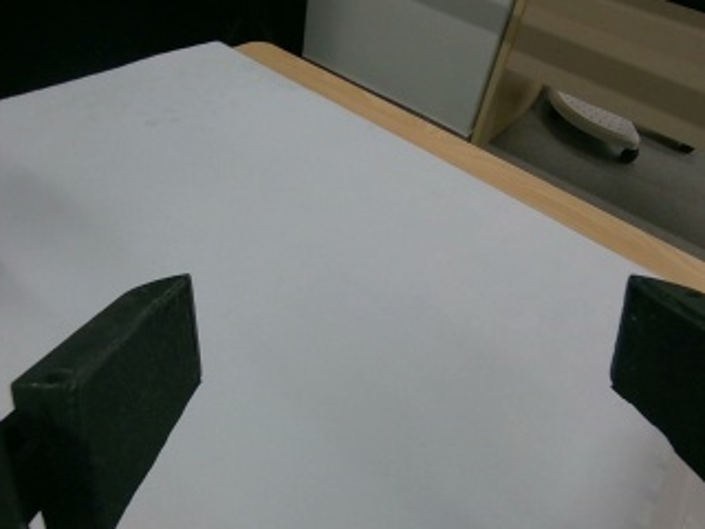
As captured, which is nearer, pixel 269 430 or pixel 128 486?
pixel 128 486

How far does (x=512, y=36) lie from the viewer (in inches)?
53.18

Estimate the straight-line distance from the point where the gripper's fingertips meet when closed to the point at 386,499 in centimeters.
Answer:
18.7

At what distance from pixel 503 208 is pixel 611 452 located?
0.235 m

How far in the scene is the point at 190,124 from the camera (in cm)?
49.0

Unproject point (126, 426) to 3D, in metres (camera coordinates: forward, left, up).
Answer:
(0.071, 0.033, -0.024)

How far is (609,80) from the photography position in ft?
4.128

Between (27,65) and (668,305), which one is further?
(27,65)

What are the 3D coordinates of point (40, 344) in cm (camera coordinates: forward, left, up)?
(30.0, 19.3, -5.0)

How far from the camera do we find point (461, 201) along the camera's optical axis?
45.2 cm

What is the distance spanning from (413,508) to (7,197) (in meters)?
0.383

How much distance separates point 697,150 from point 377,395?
2.118 metres

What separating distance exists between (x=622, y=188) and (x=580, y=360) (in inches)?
59.70

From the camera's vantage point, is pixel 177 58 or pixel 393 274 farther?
pixel 177 58

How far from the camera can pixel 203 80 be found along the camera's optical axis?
1.820 feet

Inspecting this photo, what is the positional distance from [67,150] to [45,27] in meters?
1.176

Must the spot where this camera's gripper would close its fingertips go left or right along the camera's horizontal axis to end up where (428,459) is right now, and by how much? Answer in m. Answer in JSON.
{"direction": "right", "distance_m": 0.032}

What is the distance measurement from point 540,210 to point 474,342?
21.5cm

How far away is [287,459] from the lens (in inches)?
10.45

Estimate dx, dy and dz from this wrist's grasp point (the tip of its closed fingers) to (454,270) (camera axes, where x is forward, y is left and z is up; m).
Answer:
(0.275, -0.072, 0.002)

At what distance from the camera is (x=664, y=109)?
1209 mm

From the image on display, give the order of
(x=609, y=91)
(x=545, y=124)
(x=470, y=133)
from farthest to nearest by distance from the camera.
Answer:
(x=545, y=124)
(x=470, y=133)
(x=609, y=91)

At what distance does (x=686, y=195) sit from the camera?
1622 millimetres

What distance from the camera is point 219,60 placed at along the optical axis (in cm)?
59.4

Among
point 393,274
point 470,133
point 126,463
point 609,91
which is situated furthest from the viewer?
point 470,133

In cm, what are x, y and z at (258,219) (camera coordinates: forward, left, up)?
(40.2, 7.8, 3.8)

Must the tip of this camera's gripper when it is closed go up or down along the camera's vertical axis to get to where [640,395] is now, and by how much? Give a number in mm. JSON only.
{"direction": "down", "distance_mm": 18}
